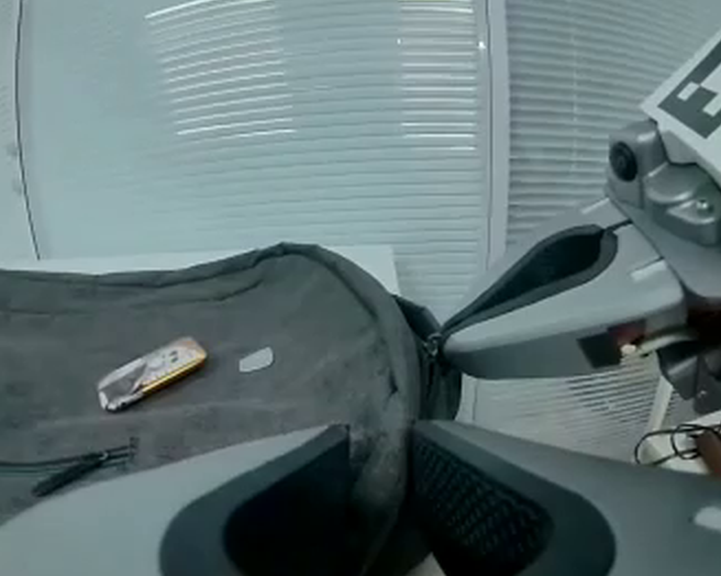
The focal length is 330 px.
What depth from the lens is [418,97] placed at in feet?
1.785

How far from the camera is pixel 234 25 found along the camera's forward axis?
19.96 inches

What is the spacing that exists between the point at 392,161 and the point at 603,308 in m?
0.548

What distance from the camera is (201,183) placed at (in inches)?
24.48

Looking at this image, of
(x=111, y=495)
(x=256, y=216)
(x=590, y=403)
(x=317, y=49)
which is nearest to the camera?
(x=111, y=495)

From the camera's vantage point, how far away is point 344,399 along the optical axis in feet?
0.478

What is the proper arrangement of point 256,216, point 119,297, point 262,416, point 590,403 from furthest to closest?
point 590,403 → point 256,216 → point 119,297 → point 262,416

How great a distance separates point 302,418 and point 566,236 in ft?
0.497

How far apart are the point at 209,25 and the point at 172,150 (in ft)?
0.860

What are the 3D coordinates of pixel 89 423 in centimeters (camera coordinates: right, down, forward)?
(-14.6, 7.4, 14.6)

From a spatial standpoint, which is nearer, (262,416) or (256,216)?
(262,416)

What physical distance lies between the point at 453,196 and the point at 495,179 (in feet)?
0.282

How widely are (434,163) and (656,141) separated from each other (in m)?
0.519

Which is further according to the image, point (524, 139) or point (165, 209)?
point (165, 209)

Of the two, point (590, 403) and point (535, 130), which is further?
point (590, 403)

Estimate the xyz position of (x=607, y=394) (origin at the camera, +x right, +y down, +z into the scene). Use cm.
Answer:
(64.9, 29.5, 73.3)

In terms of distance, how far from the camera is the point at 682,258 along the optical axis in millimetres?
83

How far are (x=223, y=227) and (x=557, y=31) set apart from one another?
77.7cm

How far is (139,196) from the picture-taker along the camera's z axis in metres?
0.636

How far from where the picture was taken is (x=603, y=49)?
0.468 metres

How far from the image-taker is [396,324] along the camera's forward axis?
16.0 cm

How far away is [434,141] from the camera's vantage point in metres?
0.571

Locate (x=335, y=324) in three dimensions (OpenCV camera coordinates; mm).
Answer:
(-16, 22, 202)
